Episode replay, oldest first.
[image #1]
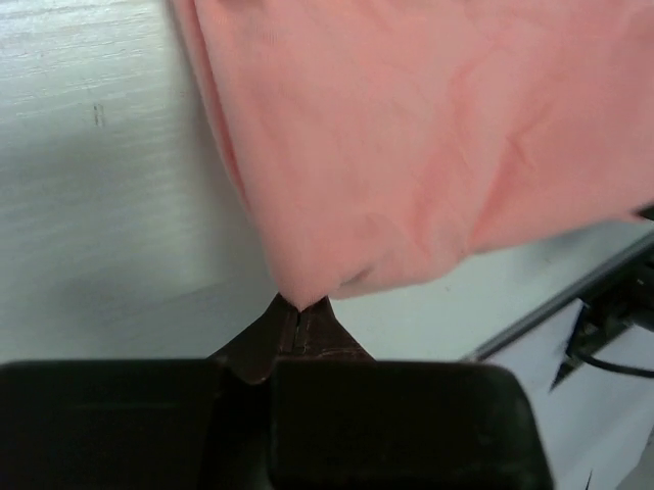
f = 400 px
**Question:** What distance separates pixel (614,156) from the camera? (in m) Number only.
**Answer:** 0.190

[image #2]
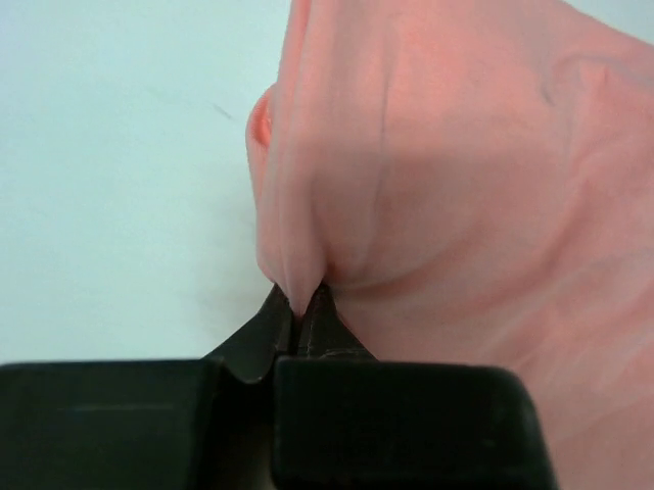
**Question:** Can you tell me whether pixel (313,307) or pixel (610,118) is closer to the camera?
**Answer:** pixel (313,307)

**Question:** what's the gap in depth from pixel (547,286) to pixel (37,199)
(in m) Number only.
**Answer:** 0.054

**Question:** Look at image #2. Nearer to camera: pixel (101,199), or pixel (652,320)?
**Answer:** pixel (652,320)

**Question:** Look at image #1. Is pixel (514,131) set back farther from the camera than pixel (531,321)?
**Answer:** No.

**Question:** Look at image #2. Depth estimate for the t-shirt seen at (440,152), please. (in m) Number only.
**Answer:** 0.157

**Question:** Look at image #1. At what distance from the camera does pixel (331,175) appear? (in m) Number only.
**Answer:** 0.155

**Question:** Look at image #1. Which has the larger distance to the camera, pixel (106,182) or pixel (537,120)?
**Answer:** pixel (537,120)

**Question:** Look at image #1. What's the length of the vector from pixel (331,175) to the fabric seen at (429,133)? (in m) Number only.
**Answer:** 0.051

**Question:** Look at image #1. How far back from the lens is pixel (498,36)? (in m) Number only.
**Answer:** 0.179

